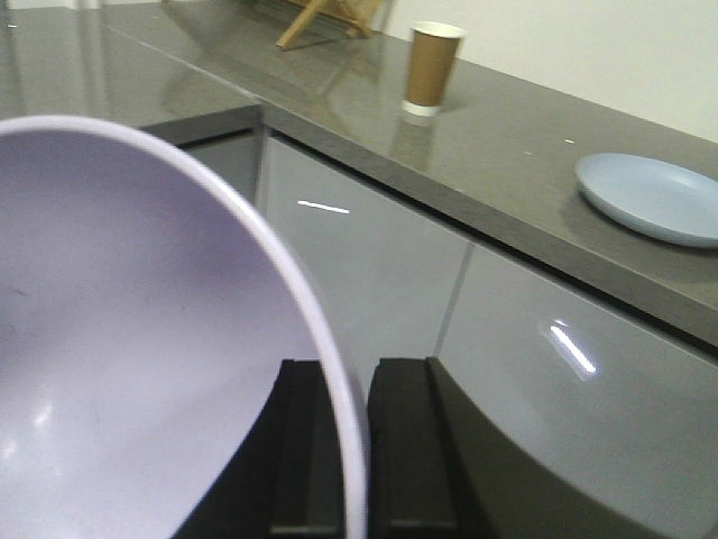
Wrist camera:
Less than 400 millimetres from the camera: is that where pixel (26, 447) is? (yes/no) yes
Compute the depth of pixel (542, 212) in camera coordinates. 707 millimetres
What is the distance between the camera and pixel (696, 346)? 618 millimetres
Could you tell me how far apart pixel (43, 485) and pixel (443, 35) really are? 938 millimetres
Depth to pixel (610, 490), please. 752 millimetres
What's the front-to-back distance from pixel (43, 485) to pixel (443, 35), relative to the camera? 794 millimetres
